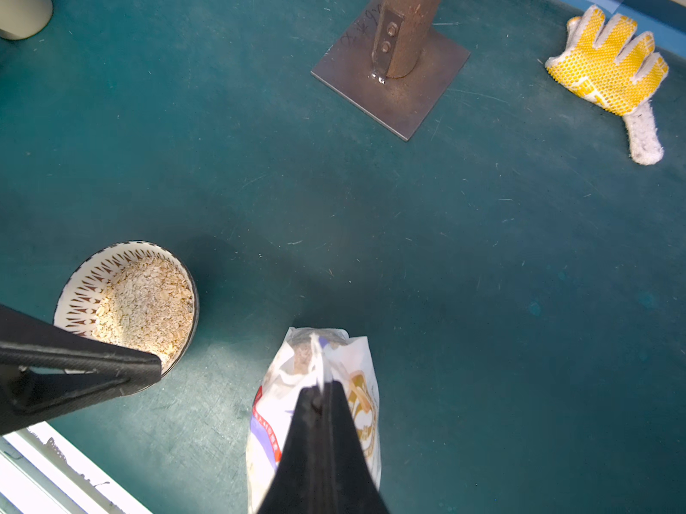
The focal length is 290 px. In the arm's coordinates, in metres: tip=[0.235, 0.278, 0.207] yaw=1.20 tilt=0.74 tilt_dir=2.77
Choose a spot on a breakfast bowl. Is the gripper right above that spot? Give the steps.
Breakfast bowl: at (129, 306)
Spot straight below the gripper: (308, 360)
Error right in the picture ~ -0.156 m
Error up in the picture ~ 0.042 m
Picture right, in the arm's axes = (cos(yaw), sin(yaw)) = (cos(1.20), sin(1.20)) = (0.362, 0.932)
Picture up, in the arm's axes = (-sin(yaw), cos(yaw)) = (-0.932, 0.362)
Move = error right * picture right + error up * picture up = -0.156 * (0.362, 0.932) + 0.042 * (-0.932, 0.362) = (-0.096, -0.130) m
Target = tip + move = (0.235, 0.278) + (-0.096, -0.130) = (0.139, 0.148) m
Length of the move = sqrt((-0.096)**2 + (-0.130)**2) = 0.162 m
Lined up (within 0.02 m)? 0.162 >= 0.02, so no
